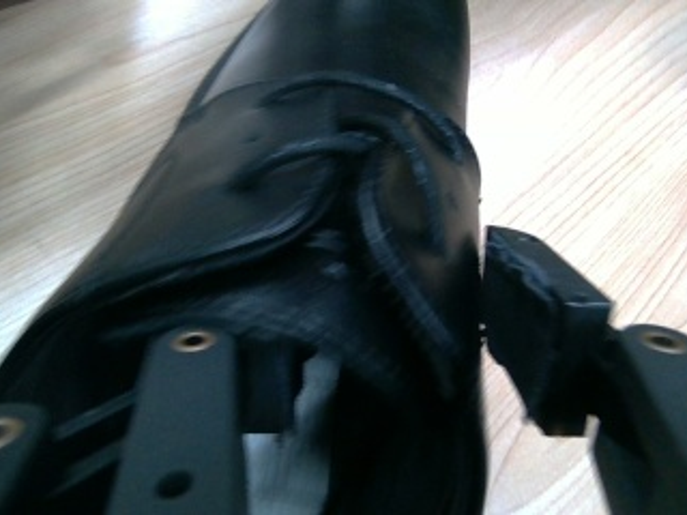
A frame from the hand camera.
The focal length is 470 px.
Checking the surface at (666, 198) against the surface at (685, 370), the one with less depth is the surface at (685, 370).
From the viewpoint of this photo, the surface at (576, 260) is 20 cm away.
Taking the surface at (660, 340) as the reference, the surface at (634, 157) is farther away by 15 cm.
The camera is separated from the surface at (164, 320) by 7 cm.
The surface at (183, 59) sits 19 cm from the camera.
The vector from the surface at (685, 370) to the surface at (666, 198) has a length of 19 cm.
